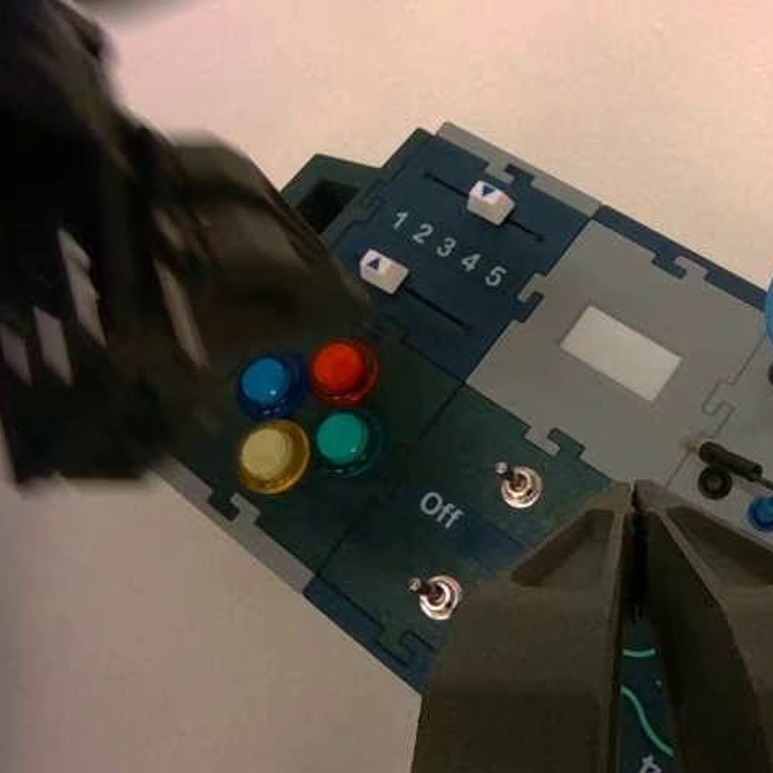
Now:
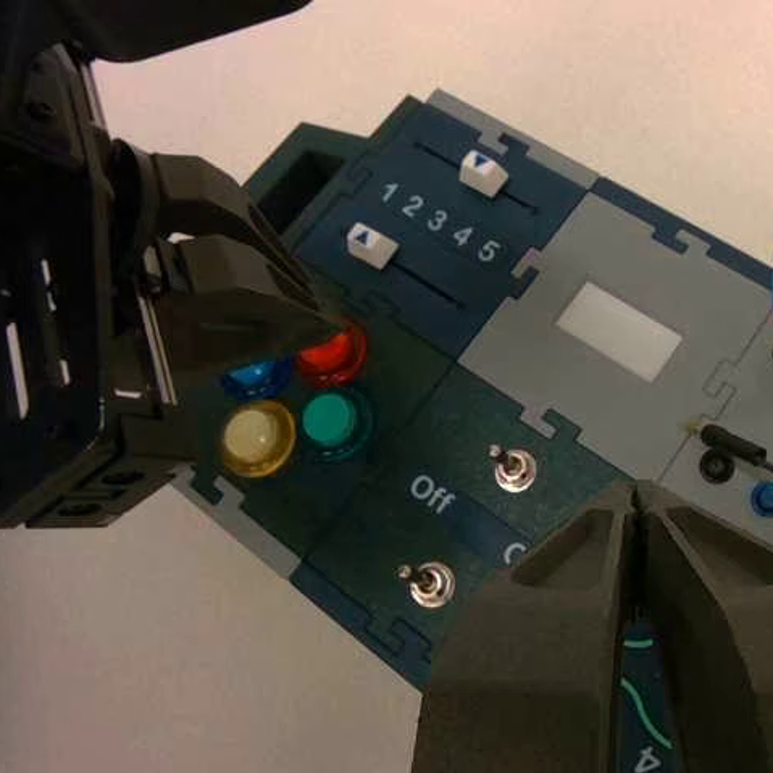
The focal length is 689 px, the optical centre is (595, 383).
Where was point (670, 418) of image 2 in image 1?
[670, 436]
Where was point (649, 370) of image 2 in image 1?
[650, 390]
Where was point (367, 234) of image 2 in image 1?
[379, 260]
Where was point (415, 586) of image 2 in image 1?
[424, 599]
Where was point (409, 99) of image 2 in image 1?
[419, 131]
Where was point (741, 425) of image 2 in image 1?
[737, 442]
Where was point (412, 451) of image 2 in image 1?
[421, 468]
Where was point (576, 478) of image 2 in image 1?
[580, 494]
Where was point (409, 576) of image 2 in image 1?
[418, 589]
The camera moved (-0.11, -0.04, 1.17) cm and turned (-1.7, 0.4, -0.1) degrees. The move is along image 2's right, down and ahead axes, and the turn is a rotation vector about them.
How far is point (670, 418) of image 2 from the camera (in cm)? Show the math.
Same point in image 1: (670, 436)
Lens distortion: small
Without the rotation = (670, 436) rotated by (1.7, -0.4, 0.1) degrees = (665, 416)
Disparity in x = 665 - 670 = -5 px, too small to triangulate
Depth ≈ 27.7 cm
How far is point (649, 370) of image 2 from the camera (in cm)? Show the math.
Same point in image 1: (650, 390)
Lens distortion: small
Without the rotation = (650, 390) rotated by (1.7, -0.4, 0.1) degrees = (645, 370)
Disparity in x = 645 - 649 = -4 px, too small to triangulate
Depth ≈ 28.5 cm
